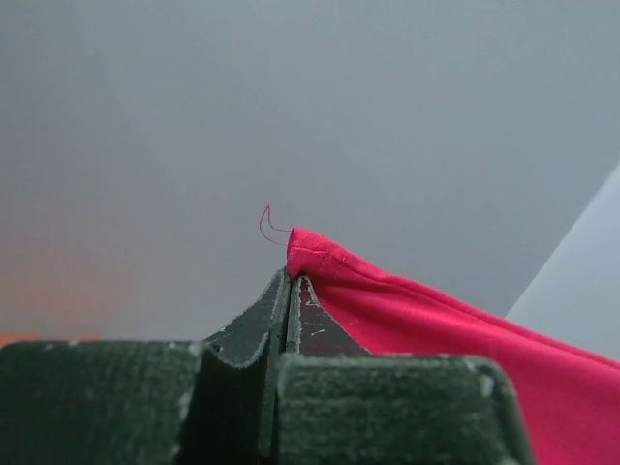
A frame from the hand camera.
what is distance of the spot at (x=108, y=188) to the camera
(A) 40.2 centimetres
(B) 58.2 centimetres
(C) 27.8 centimetres
(D) 84.2 centimetres
-> (B)
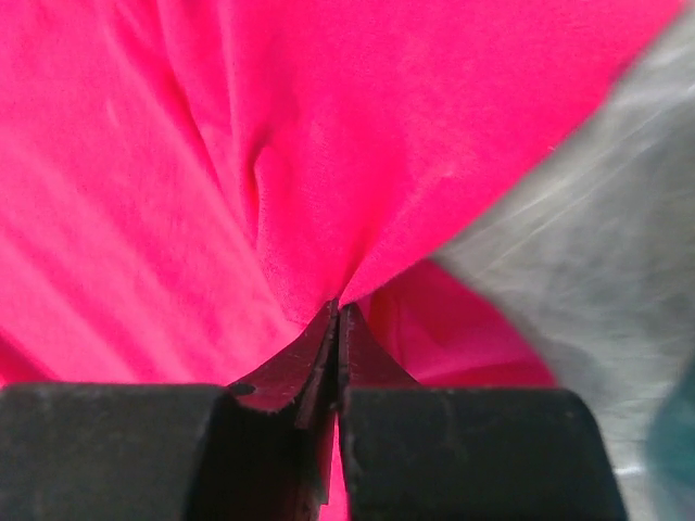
what is distance of the spot at (x=506, y=344) to the camera
(A) 18.3 centimetres
(B) 10.0 centimetres
(C) 5.5 centimetres
(D) 3.0 centimetres
-> (A)
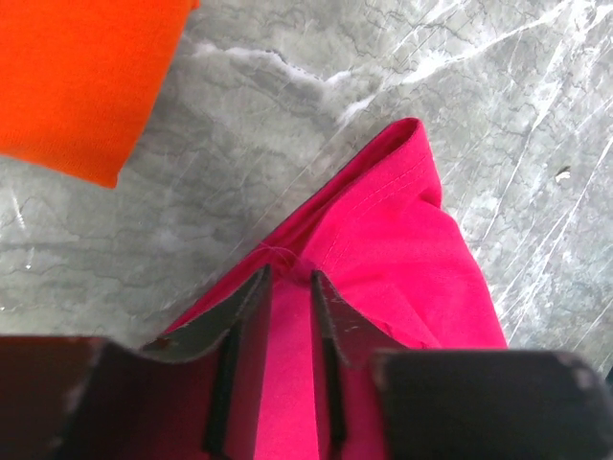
what is distance of the spot at (x=56, y=303) to the camera
(A) 6.3 centimetres
(B) 12.8 centimetres
-> (B)
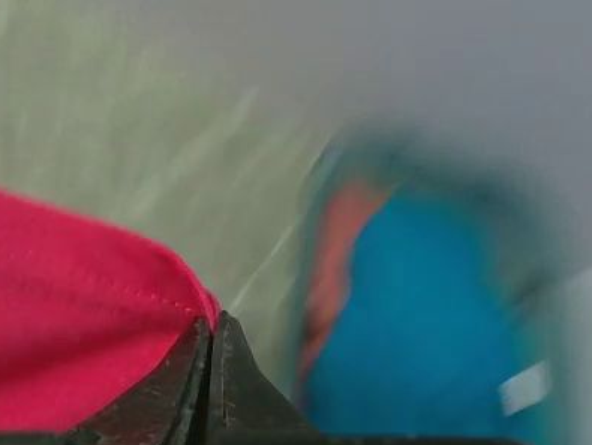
what is distance of the spot at (x=379, y=200) to the camera
(A) 15.4 centimetres
(B) 92.1 centimetres
(C) 50.7 centimetres
(D) 27.9 centimetres
-> (C)
